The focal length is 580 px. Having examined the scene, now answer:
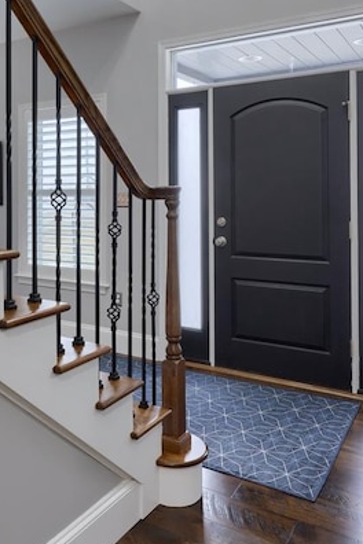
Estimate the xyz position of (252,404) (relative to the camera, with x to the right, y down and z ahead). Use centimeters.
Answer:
(38, 74, 363)

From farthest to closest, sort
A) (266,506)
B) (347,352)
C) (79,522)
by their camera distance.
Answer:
(347,352) > (266,506) > (79,522)

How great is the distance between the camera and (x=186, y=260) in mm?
4289

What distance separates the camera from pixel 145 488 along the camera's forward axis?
7.75 ft

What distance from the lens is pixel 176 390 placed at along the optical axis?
250cm

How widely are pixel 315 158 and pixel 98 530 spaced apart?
8.35 feet

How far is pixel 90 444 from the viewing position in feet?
6.36

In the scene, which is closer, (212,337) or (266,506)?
(266,506)

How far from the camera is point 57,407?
5.78 ft

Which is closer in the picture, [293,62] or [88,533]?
[88,533]

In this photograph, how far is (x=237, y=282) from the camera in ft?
13.4

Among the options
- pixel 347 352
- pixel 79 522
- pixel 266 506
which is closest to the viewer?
pixel 79 522

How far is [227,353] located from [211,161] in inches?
52.5

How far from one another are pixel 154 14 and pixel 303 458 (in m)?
3.02

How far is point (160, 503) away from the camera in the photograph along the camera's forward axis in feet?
8.18

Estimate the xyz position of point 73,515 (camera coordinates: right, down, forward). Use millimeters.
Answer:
(-368, 780, 1988)

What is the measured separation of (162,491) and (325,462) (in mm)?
878

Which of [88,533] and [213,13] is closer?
[88,533]

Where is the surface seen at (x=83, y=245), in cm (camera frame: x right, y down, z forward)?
(-82, -24, 468)

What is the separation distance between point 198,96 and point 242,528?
2.73 meters

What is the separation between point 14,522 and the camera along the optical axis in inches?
67.7

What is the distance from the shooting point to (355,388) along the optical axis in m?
3.81

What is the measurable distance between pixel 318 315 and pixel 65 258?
2181 mm
